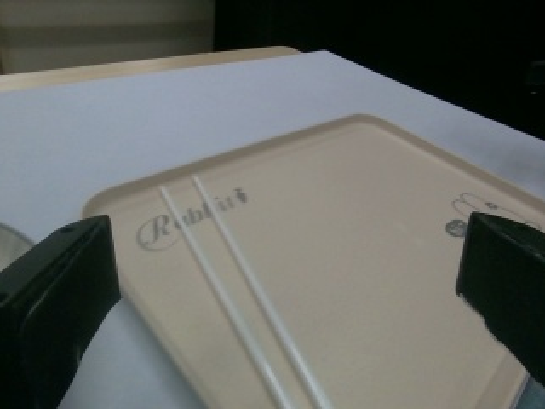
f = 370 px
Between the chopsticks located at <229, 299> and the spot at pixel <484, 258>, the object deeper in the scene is the chopsticks located at <229, 299>.
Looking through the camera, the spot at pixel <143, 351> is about 19.1 centimeters away.
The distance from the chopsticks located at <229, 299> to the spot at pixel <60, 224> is 13.1 centimeters.
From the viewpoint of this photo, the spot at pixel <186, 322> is 20.7 centimeters away.
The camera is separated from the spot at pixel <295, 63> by 62.3 centimeters.
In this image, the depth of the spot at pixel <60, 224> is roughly 24.7 centimeters.
